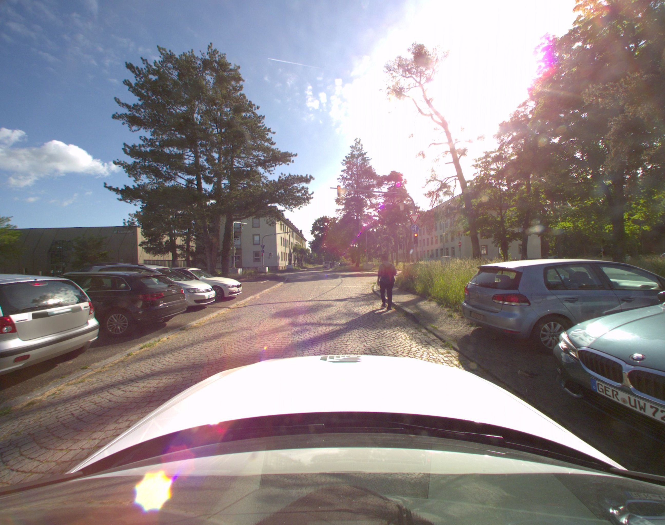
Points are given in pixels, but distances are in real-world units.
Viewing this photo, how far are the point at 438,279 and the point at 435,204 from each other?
1762cm

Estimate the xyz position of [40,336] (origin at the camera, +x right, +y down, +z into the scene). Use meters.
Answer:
(-4.14, 1.04, 3.48)

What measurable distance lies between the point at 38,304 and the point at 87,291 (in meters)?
0.58

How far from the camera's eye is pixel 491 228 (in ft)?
96.9

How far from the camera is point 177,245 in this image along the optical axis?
42.5 meters

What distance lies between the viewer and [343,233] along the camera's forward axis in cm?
4840

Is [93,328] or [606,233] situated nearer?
[93,328]

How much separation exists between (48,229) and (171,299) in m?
70.4

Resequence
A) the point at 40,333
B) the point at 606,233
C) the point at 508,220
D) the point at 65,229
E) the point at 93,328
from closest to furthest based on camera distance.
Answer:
1. the point at 40,333
2. the point at 93,328
3. the point at 606,233
4. the point at 508,220
5. the point at 65,229

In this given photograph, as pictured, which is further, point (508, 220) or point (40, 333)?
point (508, 220)

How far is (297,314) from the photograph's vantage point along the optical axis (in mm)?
7432

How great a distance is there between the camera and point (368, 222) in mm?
46545

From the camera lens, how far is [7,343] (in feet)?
10.4

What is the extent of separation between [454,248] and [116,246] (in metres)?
73.3

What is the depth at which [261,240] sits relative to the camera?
51.7 meters

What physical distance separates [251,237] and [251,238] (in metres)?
0.29

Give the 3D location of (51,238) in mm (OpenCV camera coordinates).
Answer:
(-58000, -4593, 50519)

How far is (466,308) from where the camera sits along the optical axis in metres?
5.08

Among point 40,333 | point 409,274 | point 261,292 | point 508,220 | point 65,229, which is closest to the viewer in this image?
point 40,333

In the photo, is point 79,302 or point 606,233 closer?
point 79,302

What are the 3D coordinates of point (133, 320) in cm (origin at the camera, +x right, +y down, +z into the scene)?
(-460, 133, 562)

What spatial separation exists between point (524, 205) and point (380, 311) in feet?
64.4

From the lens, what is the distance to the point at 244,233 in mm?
51582
